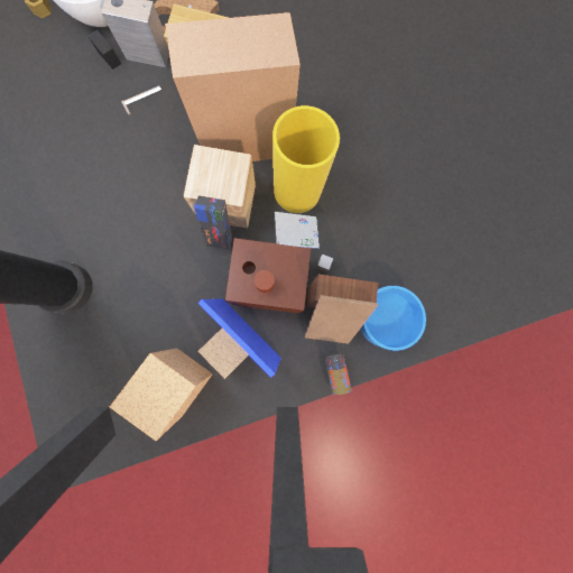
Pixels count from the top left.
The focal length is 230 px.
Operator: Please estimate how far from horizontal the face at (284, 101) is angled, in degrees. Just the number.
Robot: 90
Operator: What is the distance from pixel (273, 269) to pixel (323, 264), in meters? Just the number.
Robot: 0.11
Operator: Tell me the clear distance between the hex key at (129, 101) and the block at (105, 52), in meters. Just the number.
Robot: 0.08
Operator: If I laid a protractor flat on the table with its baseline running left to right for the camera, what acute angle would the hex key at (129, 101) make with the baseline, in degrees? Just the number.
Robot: 29
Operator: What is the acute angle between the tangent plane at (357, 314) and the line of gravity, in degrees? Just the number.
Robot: 29
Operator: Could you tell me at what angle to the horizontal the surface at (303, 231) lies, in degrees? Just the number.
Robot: 19
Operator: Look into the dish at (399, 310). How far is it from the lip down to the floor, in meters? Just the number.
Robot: 0.02
